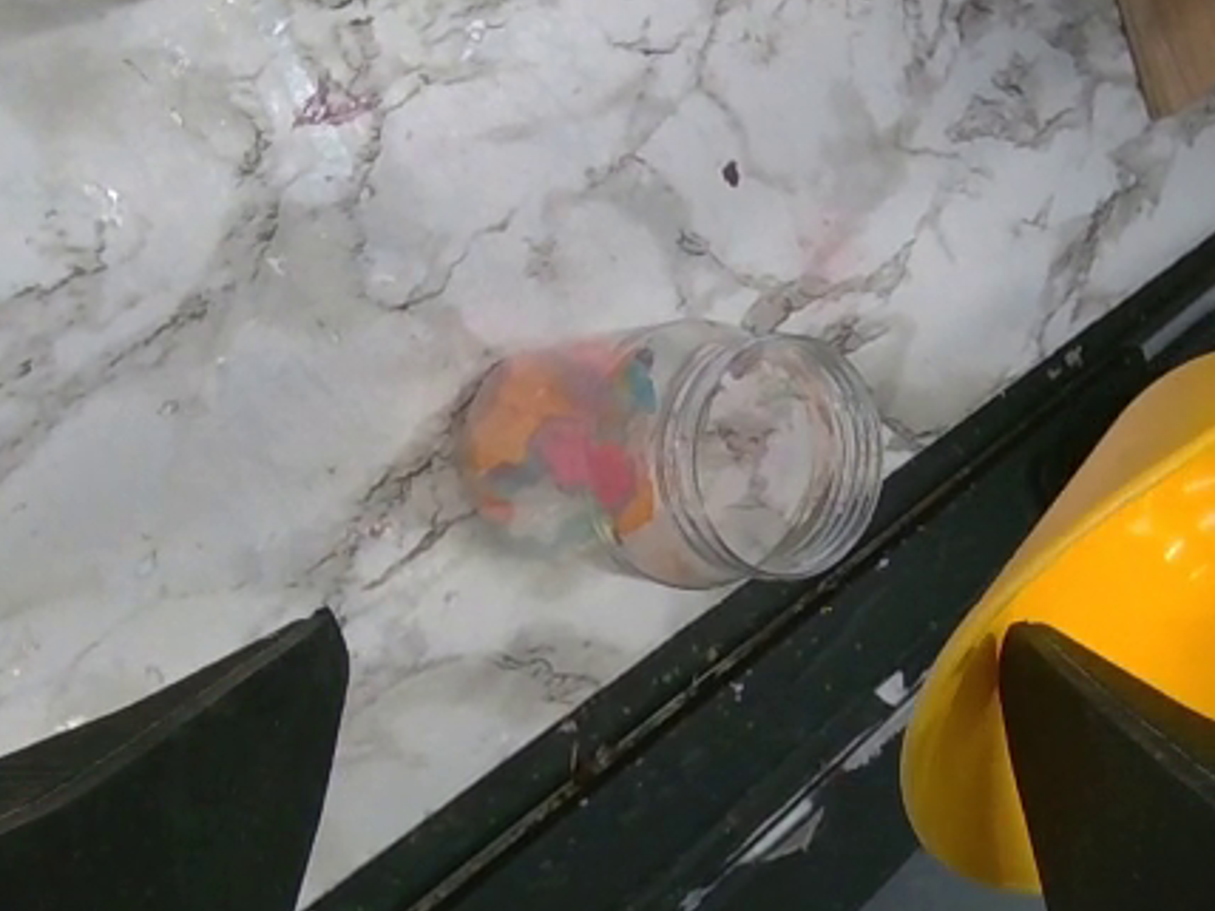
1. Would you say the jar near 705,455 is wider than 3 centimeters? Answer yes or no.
yes
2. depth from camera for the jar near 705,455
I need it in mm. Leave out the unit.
260
